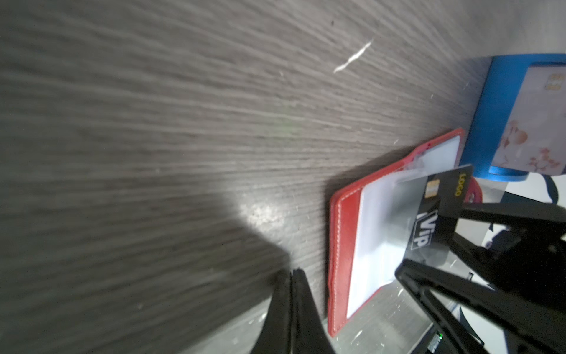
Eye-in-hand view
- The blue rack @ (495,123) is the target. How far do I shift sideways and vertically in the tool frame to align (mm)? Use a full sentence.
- It's 194 mm right and 43 mm up in the gripper's frame.
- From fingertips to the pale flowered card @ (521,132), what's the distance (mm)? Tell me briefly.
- About 247 mm straight-line.
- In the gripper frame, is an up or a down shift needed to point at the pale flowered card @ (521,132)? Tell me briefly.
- Go up.
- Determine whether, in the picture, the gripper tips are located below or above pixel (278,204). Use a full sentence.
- In the picture, the gripper tips are below pixel (278,204).
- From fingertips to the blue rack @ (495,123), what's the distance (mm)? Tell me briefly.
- About 230 mm straight-line.
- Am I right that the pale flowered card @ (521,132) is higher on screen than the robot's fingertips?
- Yes.
